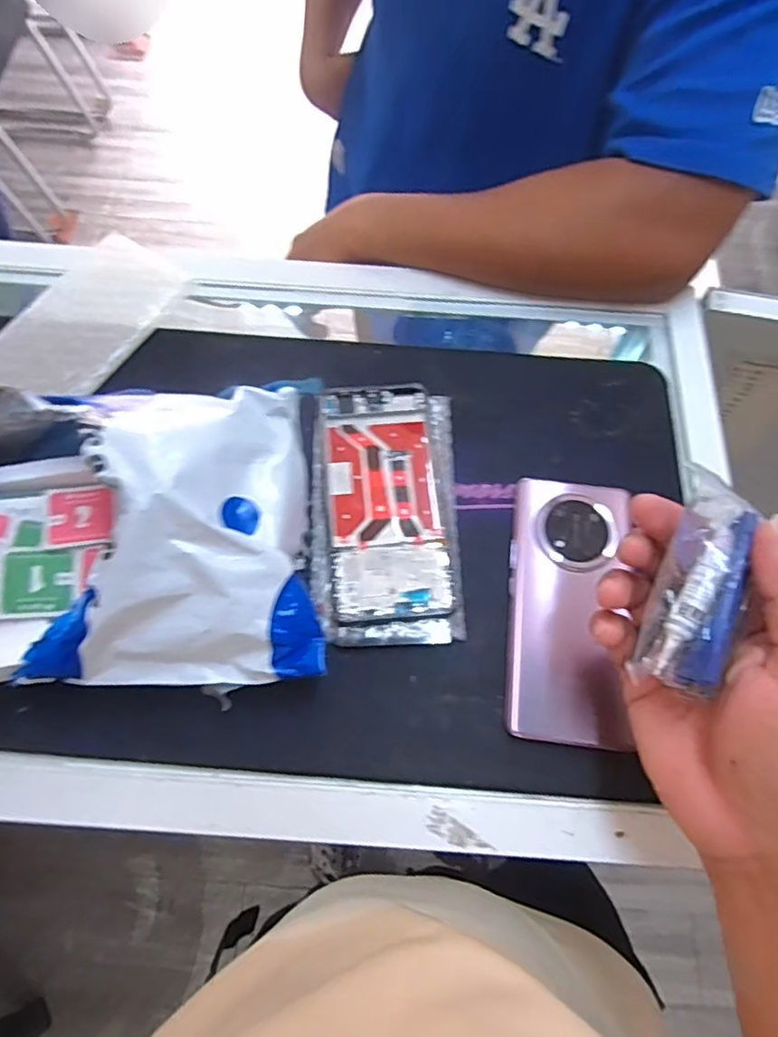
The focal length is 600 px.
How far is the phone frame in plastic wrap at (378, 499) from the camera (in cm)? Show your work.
Opposite edges: (373, 387), (389, 645)
Actual size across the view ≈ 16.6 cm
Size in pixels = √((389 − 373)² + (645 − 387)²) = 258 px
Depth = focal length × actual size ÷ size in pixels = 600 × 16.6 ÷ 258 = 38.6 cm
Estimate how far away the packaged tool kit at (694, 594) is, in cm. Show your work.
Opposite edges: (728, 486), (667, 687)
Actual size across the view ≈ 9.3 cm
Size in pixels = √((728 − 667)² + (687 − 486)²) = 210 px
Depth = focal length × actual size ÷ size in pixels = 600 × 9.3 ÷ 210 = 26.6 cm
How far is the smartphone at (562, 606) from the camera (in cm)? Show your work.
Opposite edges: (567, 483), (567, 746)
Actual size across the view ≈ 16.0 cm
Size in pixels = 746 − 483 = 263 px
Depth = focal length × actual size ÷ size in pixels = 600 × 16.0 ÷ 263 = 36.5 cm
